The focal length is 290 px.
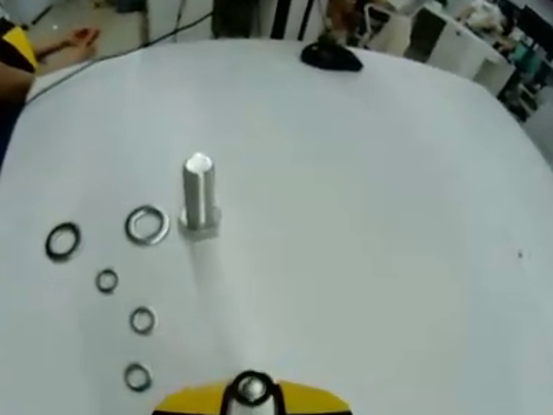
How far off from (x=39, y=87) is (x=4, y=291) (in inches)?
13.16

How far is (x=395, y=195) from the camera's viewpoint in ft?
0.949

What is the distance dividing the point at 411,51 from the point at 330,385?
3.694m

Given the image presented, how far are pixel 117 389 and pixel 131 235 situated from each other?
115mm

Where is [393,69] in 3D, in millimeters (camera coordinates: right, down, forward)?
(243, -289, 520)

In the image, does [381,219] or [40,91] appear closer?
[381,219]

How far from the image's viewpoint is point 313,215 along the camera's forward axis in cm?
24.9

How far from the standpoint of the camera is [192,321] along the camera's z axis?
17.6 centimetres

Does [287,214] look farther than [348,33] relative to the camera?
No

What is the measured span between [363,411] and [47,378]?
0.735 feet

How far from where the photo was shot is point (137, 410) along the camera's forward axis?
0.133 metres

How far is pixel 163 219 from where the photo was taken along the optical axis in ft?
0.711

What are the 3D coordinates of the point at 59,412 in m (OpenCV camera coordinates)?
(-0.140, 0.129, 0.115)

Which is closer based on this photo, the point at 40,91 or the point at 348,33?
the point at 40,91

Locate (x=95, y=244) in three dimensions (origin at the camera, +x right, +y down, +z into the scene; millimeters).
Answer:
(-138, 25, 193)

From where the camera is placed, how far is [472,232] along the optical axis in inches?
11.52

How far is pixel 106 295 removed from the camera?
17.3 centimetres

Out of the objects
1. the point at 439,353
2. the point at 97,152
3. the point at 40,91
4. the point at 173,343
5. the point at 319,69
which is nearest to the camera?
the point at 173,343

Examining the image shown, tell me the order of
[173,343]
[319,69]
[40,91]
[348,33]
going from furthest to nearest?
1. [348,33]
2. [319,69]
3. [40,91]
4. [173,343]

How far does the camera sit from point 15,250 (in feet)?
0.564

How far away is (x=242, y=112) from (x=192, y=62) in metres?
0.144

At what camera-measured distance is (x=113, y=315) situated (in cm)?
16.6

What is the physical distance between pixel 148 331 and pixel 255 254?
3.79 inches
